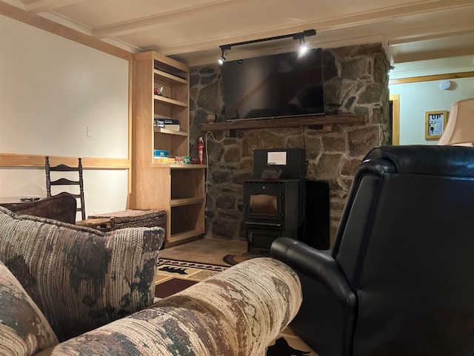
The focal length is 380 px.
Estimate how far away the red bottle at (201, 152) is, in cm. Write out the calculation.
Edge pixels: (201, 136), (201, 164)
Actual span: about 35.7 cm
Apparent span = 164 - 136 = 28 px
Depth = focal length * actual span / apparent span = 380 * 35.7 / 28 = 484.5 cm
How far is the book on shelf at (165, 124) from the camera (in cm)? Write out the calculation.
Edge pixels: (153, 122), (180, 126)
Actual span: about 33.4 cm
Apparent span = sqrt((180 - 153)^2 + (126 - 122)^2) = 27 px
Depth = focal length * actual span / apparent span = 380 * 33.4 / 27 = 470.1 cm
